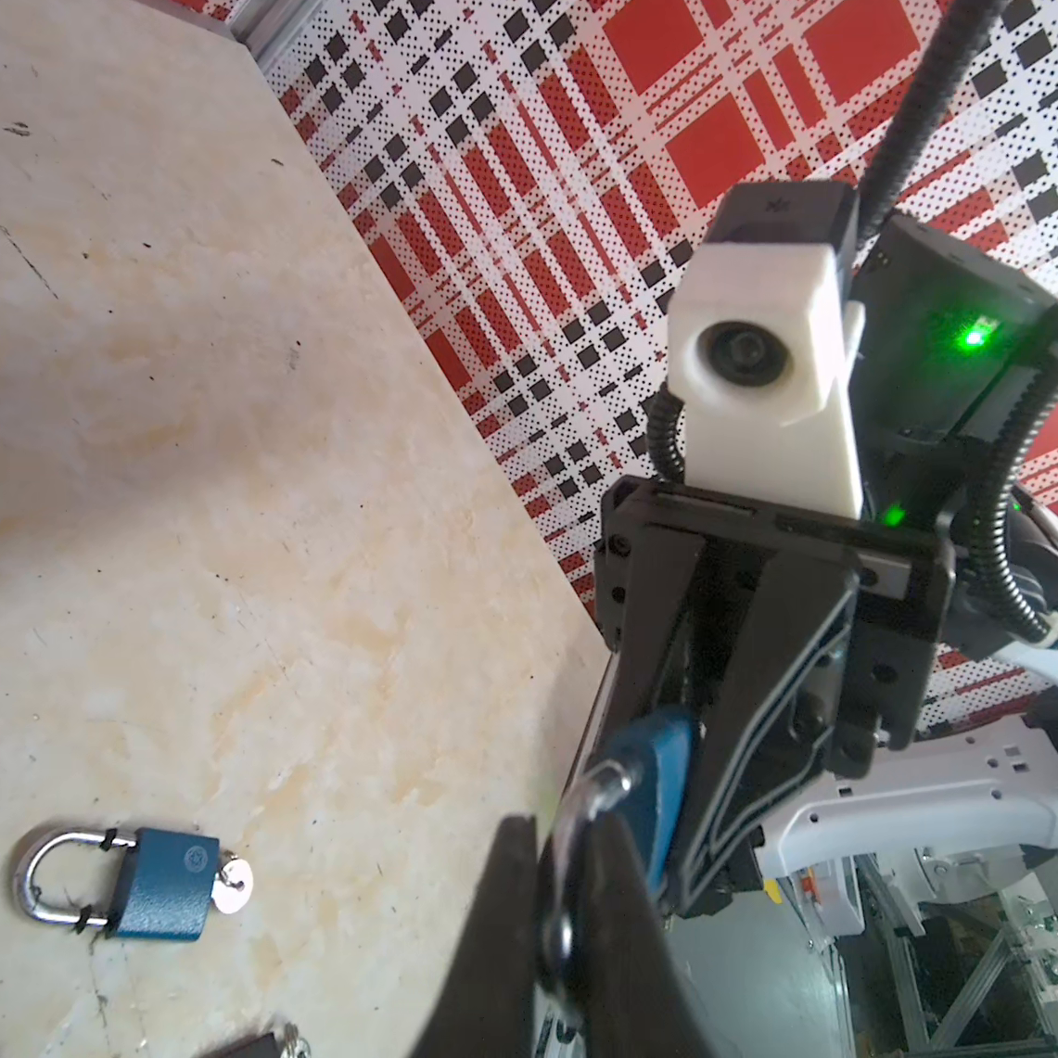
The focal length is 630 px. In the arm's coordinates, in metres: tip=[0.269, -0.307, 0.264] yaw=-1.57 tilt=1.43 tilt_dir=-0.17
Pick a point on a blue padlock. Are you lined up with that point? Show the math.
Blue padlock: at (163, 884)
Spot straight below the gripper: left of the picture
Error right in the picture: about 0.038 m
Error up in the picture: about 0.066 m
Picture right, in the arm's axes = (cos(yaw), sin(yaw)) = (cos(-1.57), sin(-1.57)) = (0.001, -1.000)
Picture up, in the arm's axes = (-sin(yaw), cos(yaw)) = (1.000, 0.001)
Move = error right * picture right + error up * picture up = 0.038 * (0.001, -1.000) + 0.066 * (1.000, 0.001) = (0.066, -0.038) m
Goal = tip + move = (0.269, -0.307) + (0.066, -0.038) = (0.335, -0.345) m
Length of the move = sqrt(0.066^2 + (-0.038)^2) = 0.076 m
Lined up (within 0.02 m)? 0.076 >= 0.02, so no
